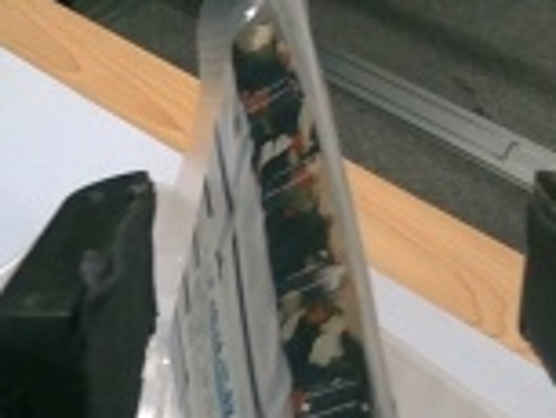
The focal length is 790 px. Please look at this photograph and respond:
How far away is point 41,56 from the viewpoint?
515 millimetres

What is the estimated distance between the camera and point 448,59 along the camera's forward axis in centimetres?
142.2

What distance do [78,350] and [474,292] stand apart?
1.117 feet

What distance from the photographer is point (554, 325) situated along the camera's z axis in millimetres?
93

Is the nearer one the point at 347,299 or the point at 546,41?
the point at 347,299

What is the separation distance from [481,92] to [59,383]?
1365 mm

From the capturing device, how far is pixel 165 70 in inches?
19.75

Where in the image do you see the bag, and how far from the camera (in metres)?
(288, 299), 0.142 metres

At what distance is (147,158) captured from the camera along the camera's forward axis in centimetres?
42.9

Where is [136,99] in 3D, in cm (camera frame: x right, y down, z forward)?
(-8.7, -6.7, 48.4)

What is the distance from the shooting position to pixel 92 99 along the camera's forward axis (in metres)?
0.487

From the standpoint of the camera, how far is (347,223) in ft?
0.463

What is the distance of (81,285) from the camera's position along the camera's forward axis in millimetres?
75

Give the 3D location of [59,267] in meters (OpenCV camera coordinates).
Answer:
(-0.022, 0.006, 0.078)

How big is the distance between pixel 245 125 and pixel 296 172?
2.2cm
